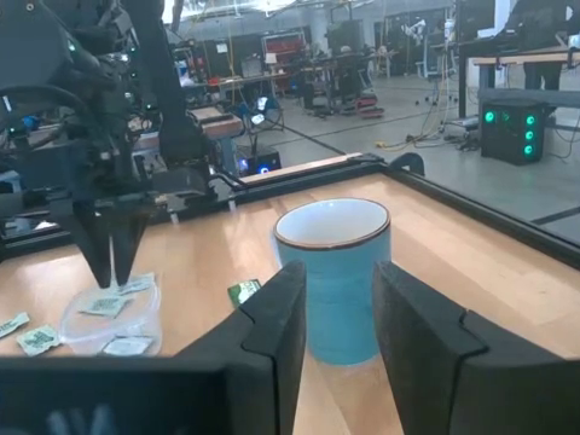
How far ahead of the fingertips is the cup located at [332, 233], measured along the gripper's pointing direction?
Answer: About 177 millimeters
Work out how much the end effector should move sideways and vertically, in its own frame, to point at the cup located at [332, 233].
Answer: 11 millimeters to the right / 60 millimeters down
